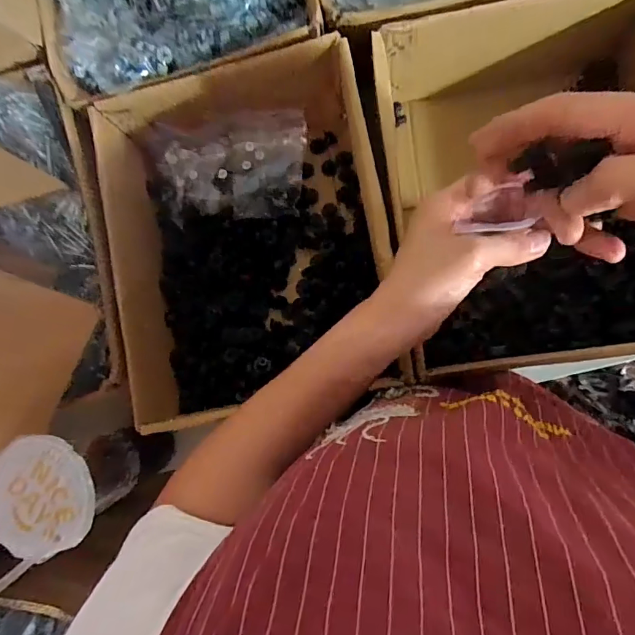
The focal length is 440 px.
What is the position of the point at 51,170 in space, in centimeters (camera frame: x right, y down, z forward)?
(-27.1, -15.0, 44.9)

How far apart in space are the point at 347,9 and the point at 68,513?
48.1cm

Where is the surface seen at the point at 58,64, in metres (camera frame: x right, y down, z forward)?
(-0.254, -0.247, 0.431)

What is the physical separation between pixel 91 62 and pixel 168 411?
1.174ft

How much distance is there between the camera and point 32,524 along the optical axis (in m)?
0.340

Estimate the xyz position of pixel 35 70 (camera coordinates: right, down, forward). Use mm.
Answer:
(-271, -237, 422)

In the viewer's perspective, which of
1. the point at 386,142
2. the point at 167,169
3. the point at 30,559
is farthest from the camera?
the point at 167,169

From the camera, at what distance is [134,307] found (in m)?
0.423

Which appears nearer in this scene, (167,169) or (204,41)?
(204,41)

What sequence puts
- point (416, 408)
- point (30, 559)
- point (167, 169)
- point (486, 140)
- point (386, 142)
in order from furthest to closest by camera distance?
point (167, 169)
point (386, 142)
point (30, 559)
point (416, 408)
point (486, 140)

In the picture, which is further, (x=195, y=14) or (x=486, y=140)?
(x=195, y=14)

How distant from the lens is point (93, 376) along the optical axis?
1.409ft

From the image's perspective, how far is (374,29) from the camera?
381mm

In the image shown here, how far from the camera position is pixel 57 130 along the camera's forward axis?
0.434 metres

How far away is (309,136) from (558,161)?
312 millimetres

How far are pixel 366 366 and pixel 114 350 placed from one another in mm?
246

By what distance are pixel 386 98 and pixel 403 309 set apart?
0.209 meters

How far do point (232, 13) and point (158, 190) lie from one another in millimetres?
193

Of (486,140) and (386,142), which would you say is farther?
(386,142)

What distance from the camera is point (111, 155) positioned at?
0.420 meters

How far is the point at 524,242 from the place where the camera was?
285mm

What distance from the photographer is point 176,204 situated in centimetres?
50.7

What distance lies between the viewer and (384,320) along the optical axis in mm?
283
